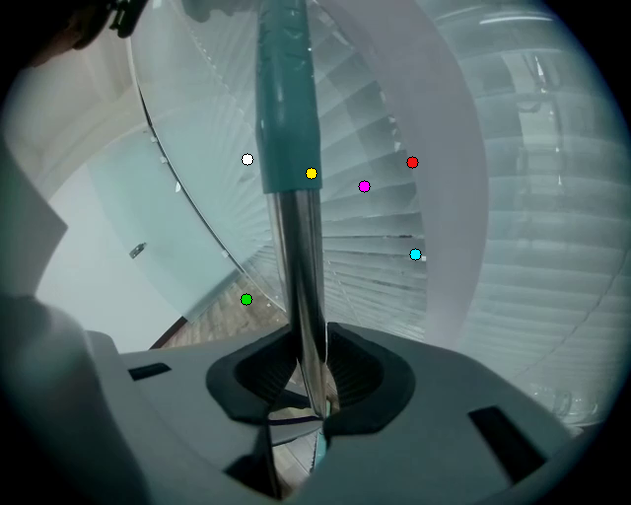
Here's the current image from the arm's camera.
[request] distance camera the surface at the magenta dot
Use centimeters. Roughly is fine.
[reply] 11 centimeters
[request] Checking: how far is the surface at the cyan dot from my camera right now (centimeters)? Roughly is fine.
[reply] 12 centimeters
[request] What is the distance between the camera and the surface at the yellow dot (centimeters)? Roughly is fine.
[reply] 6 centimeters
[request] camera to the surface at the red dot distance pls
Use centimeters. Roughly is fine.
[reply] 8 centimeters
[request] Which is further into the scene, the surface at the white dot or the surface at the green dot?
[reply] the surface at the green dot
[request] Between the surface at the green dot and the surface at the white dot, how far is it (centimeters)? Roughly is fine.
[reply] 132 centimeters
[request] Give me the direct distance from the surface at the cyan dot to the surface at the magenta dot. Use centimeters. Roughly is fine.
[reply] 8 centimeters
